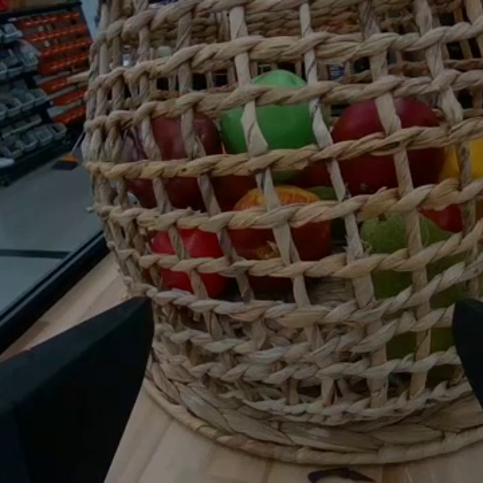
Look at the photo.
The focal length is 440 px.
Should the gripper head right in the camera's view if it wants to get sideways closer to the red round fruit at 203,247?
Answer: no
Going to the red round fruit at 203,247 and then back again, does the gripper move rightward first, in the camera's view?
Answer: no
